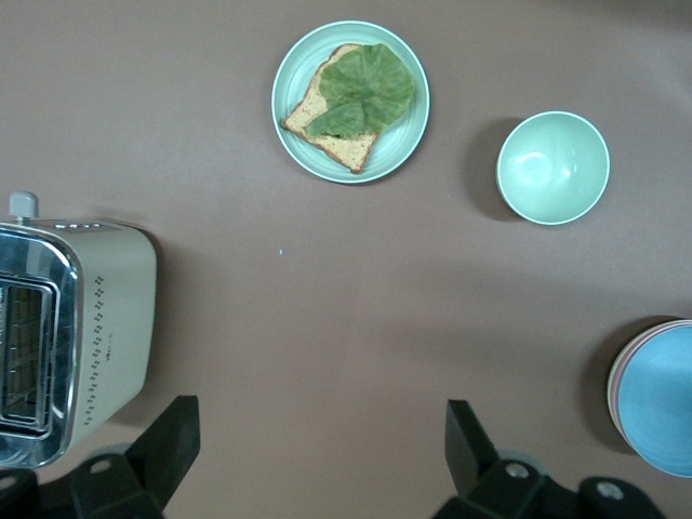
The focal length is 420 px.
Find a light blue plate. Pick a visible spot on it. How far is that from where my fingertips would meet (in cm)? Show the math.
Where the fingertips would meet: pixel (323, 422), depth: about 16.4 cm
Light blue plate: pixel (400, 140), depth: about 54.3 cm
Ahead = object depth - fingertip depth = 54.3 - 16.4 = 37.9 cm
Right of the fingertips: about 7.7 cm
Down from the fingertips: about -22.3 cm
Straight-line distance = sqrt(ahead^2 + right^2 + down^2) = sqrt(37.9^2 + 7.7^2 + (-22.3)^2) = 44.6 cm
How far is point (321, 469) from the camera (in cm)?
60.7
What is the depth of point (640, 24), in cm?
53.0
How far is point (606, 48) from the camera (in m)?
0.534
